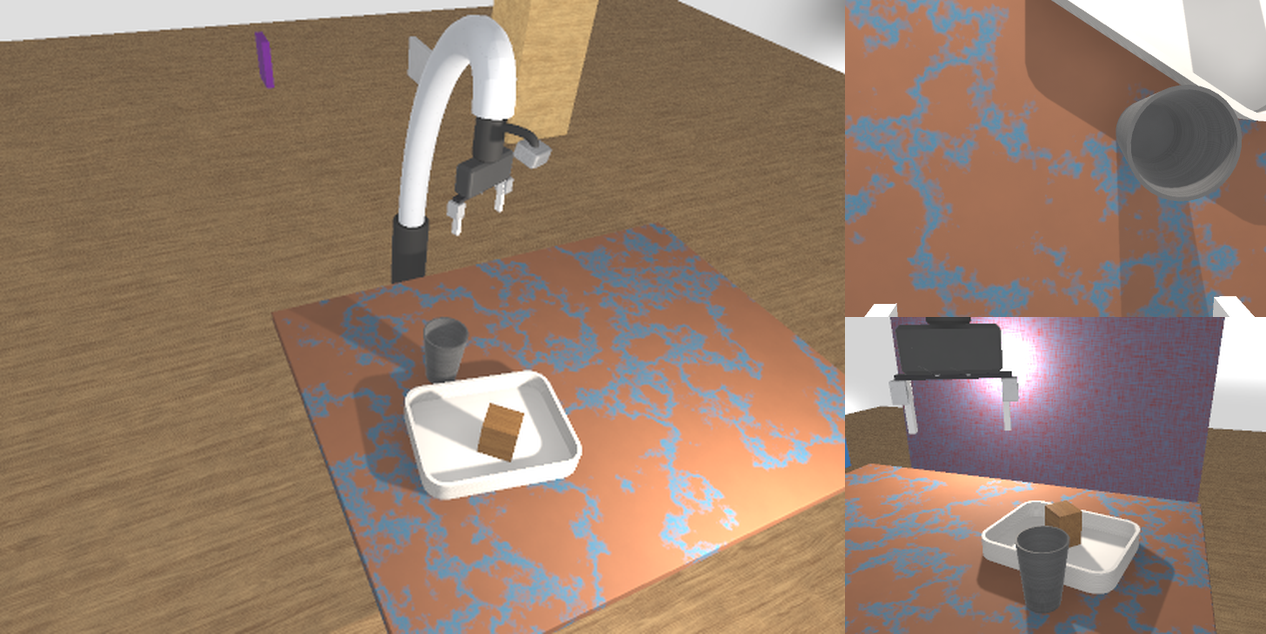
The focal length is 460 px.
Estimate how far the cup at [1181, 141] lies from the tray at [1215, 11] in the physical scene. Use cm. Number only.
11.9
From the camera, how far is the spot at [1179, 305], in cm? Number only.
45.6
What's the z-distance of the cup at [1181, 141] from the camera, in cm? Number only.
40.9
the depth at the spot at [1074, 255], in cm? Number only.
44.4
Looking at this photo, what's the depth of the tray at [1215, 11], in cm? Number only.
41.5
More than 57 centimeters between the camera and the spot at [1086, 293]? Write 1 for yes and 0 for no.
0
